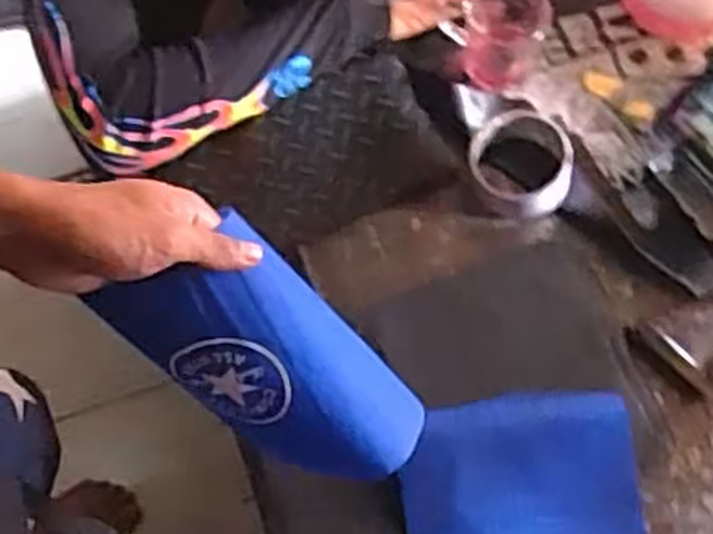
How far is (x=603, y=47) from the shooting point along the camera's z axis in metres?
0.906

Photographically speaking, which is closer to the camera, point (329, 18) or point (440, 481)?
point (440, 481)

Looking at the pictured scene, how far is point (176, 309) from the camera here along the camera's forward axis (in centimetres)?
52.8

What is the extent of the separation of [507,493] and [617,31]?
1.465 feet

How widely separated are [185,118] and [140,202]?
1.246 feet

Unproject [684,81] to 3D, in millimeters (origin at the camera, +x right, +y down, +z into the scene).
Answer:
(299, -169, 876)

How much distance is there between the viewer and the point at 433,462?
0.755 metres

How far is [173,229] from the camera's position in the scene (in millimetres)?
480

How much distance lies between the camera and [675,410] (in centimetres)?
79.0

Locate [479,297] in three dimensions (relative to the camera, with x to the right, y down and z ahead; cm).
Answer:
(10.7, 2.6, 83.4)

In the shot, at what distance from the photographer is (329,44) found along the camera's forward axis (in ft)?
2.904

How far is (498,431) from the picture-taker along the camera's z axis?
761 millimetres

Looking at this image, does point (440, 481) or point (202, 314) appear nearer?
point (202, 314)

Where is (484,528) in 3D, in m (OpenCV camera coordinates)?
(0.099, 0.203, 0.742)

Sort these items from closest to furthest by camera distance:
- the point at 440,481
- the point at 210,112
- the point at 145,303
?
the point at 145,303, the point at 440,481, the point at 210,112

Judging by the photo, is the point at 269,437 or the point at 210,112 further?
the point at 210,112

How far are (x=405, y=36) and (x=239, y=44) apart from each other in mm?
156

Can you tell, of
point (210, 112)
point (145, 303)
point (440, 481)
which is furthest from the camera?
point (210, 112)

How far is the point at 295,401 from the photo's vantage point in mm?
555

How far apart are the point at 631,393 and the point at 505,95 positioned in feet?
0.959

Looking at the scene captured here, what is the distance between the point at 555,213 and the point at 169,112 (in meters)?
0.354

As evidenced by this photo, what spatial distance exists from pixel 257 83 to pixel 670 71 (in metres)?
0.379

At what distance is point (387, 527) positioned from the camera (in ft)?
2.475
